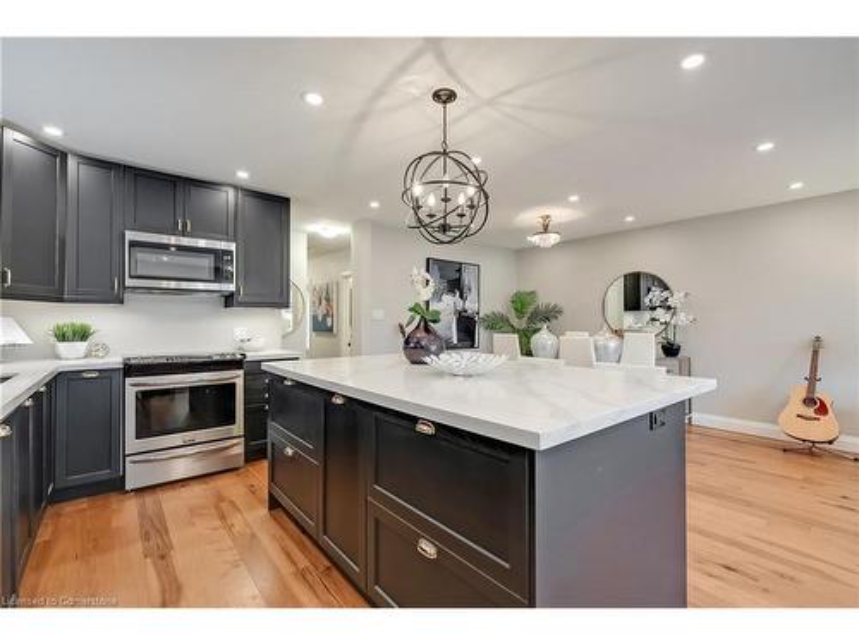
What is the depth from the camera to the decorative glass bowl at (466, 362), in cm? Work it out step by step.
Opposite edges: (425, 360), (505, 360)
Physical size across the line of sight ≈ 37.7 cm
Apparent size = 505 − 425 = 80 px
Focal length ≈ 400 px
Distance from the camera = focal length × physical size / apparent size = 400 × 37.7 / 80 = 188.5 cm
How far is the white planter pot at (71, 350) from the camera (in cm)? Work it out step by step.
Opposite edges: (54, 349), (88, 349)
Physical size across the line of sight ≈ 24.4 cm
Apparent size = 88 − 54 = 34 px
Distance from the camera = focal length × physical size / apparent size = 400 × 24.4 / 34 = 287.1 cm
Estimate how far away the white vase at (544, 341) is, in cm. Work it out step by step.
Opposite edges: (544, 323), (544, 358)
Physical size across the line of sight ≈ 36.2 cm
Apparent size = 358 − 323 = 35 px
Distance from the camera = focal length × physical size / apparent size = 400 × 36.2 / 35 = 413.7 cm
